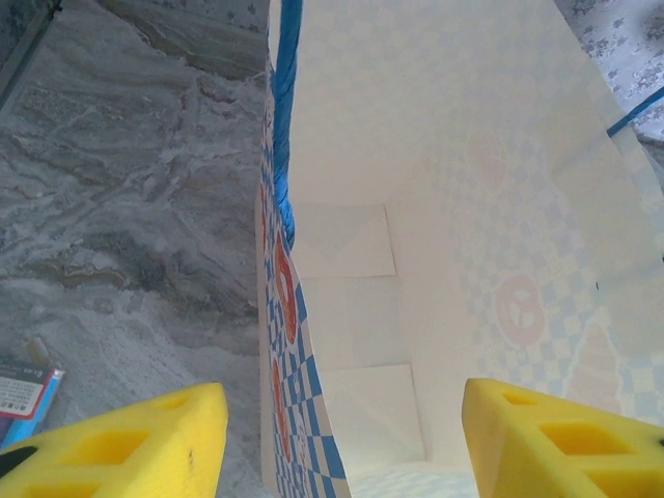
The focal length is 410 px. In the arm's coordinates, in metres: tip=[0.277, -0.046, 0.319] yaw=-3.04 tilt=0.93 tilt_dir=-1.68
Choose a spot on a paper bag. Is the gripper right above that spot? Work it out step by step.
Paper bag: at (480, 233)
Where the gripper would land: (305, 416)
Offset right in the image ≈ 0.160 m
Offset up in the image ≈ 0.149 m
Image right, in the arm's axes = (cos(yaw), sin(yaw)) = (cos(-3.04), sin(-3.04)) = (-0.995, -0.101)
Image up, in the arm's axes = (-sin(yaw), cos(yaw)) = (0.101, -0.995)
Move = offset right × image right + offset up × image up = 0.160 × (-0.995, -0.101) + 0.149 × (0.101, -0.995) = (-0.144, -0.164) m
Goal = tip + move = (0.277, -0.046) + (-0.144, -0.164) = (0.133, -0.210) m
Length of the move = √((-0.144)² + (-0.164)²) = 0.218 m
Lined up (within 0.02 m)? 0.218 ≥ 0.02, so no
